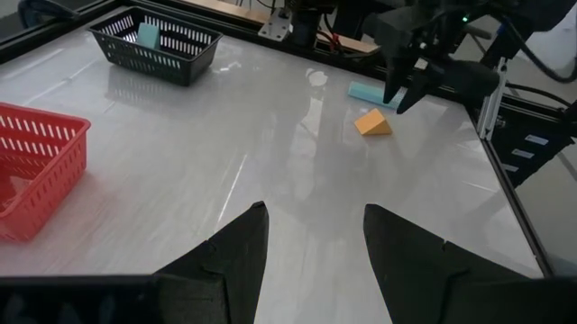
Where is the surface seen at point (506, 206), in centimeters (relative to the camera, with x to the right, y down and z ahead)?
(29.7, 5.8, 39.9)

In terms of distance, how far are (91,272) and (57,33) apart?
42.1cm

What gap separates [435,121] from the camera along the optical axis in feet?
1.687

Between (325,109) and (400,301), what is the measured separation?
1.350 ft

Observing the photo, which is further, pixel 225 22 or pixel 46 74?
pixel 225 22

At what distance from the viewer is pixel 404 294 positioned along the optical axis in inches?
3.02

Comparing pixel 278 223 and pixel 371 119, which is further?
pixel 371 119

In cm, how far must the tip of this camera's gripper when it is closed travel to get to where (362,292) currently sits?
19.9

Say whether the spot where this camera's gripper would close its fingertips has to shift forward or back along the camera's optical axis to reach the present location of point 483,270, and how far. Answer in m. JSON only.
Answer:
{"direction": "back", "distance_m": 0.050}

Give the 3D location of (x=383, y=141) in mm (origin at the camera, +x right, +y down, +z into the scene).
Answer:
(140, -35, 442)

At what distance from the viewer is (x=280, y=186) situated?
0.339 metres

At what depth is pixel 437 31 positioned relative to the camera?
311 millimetres

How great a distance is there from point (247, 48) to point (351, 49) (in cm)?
22.2

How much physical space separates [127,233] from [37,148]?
0.124 m

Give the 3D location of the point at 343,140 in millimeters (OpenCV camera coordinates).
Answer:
(76, -34, 423)

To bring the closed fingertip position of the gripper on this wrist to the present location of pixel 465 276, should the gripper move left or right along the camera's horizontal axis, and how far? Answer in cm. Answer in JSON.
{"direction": "right", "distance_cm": 2.4}

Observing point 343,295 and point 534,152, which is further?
point 534,152

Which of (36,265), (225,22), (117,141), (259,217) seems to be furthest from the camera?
(225,22)

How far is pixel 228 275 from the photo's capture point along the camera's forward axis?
0.061 meters

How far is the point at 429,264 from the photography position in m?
0.065

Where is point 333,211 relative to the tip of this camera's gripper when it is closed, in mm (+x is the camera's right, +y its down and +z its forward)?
(37, 34, 220)

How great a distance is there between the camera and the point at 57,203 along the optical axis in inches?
10.22

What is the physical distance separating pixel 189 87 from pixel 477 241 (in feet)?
1.428

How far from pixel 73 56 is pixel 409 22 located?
0.462m

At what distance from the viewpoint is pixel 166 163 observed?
32.8cm

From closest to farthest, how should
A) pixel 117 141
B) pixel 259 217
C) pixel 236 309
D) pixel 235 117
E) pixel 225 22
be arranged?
pixel 236 309 < pixel 259 217 < pixel 117 141 < pixel 235 117 < pixel 225 22

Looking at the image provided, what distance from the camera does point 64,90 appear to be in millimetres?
373
